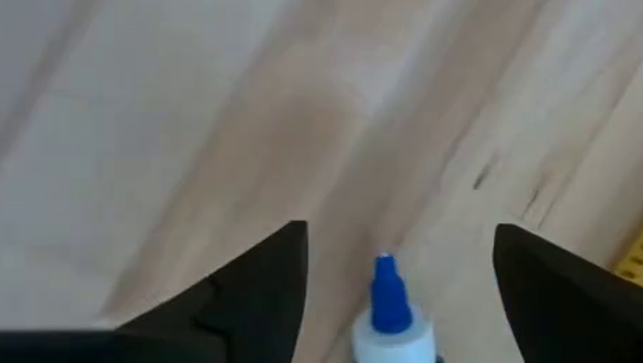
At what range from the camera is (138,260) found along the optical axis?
15.1 cm

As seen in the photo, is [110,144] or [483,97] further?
[483,97]

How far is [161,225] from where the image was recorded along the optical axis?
0.150 meters

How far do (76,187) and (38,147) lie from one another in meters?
0.015

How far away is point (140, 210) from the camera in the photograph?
147 mm

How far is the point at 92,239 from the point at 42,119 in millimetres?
38

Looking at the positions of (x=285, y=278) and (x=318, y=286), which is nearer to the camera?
(x=285, y=278)

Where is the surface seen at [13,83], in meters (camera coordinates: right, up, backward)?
(-0.085, 0.027, -0.132)

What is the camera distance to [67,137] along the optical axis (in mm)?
138

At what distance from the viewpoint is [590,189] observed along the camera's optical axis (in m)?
0.184

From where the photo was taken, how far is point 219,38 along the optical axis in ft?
0.458

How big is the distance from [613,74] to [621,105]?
1.4 cm

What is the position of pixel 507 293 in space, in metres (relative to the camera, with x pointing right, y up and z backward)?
(0.040, -0.024, -0.096)

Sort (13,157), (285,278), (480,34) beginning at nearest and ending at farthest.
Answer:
1. (285,278)
2. (13,157)
3. (480,34)

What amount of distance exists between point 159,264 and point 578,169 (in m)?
0.165

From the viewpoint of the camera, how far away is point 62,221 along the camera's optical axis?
14.3 cm

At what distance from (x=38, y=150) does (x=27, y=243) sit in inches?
1.13

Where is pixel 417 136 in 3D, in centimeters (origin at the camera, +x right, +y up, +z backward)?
(3.5, 1.6, -16.1)

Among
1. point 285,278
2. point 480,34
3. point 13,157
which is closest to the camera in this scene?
point 285,278

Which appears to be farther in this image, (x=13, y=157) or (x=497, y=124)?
(x=497, y=124)

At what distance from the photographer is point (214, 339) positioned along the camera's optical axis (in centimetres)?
5.8

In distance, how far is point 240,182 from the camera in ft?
0.497
